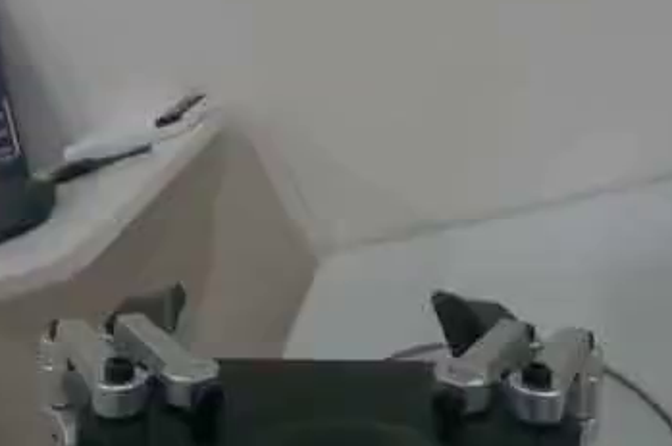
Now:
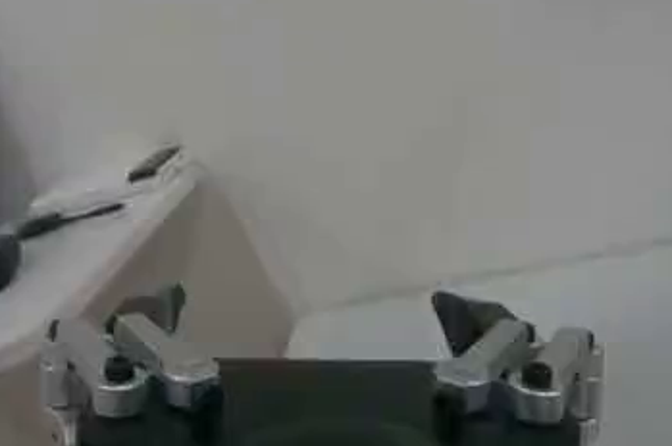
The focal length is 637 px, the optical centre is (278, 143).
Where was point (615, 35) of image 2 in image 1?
out of view
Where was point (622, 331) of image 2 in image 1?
[637, 257]
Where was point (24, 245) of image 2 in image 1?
[58, 187]
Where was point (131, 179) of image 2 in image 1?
[158, 124]
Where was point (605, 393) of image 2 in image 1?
[616, 312]
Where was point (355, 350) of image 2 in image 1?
[376, 284]
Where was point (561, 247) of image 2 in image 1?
[579, 182]
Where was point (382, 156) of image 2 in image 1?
[400, 97]
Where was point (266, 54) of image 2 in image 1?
[284, 0]
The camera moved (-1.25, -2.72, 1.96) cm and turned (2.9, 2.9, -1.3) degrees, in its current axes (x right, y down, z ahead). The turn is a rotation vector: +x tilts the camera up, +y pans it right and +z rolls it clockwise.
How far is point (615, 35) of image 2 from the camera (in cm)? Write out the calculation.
In image 1: out of view, so can't triangulate
Depth by eye ~ 59.7 cm
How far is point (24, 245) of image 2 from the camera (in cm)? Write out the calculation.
In image 1: (58, 187)
Lens distortion: small
Without the rotation = (58, 187) rotated by (-2.9, -2.9, 1.3) degrees = (19, 215)
Shift in y = 215 - 245 = -30 px
Pixels from centre = 215 - 143 = 72 px
Depth = (focal length * move down - pixels from centre * move ahead) / shift = (637 * (-2.72) - 72 * 1.96) / (-30) = (-1732.64 - 141.12) / (-30) = -1873.76 / (-30) = 62.5 cm
